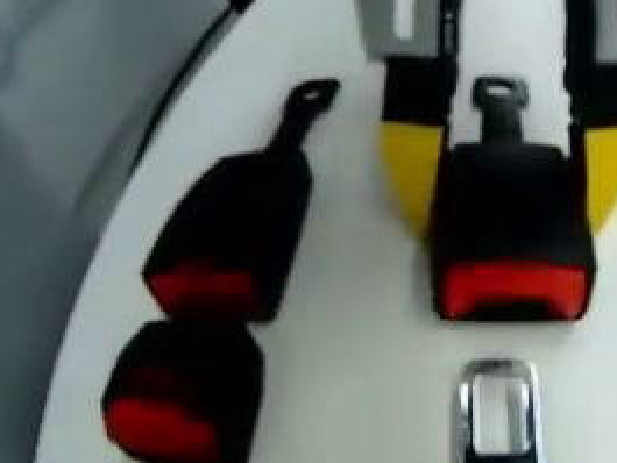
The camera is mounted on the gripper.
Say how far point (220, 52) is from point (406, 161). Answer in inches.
10.1 in

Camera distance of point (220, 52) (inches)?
14.3 in

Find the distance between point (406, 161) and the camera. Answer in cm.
16.1 cm

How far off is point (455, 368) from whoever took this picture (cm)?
14.8 cm

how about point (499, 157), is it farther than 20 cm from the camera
No

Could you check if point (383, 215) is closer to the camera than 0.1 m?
No

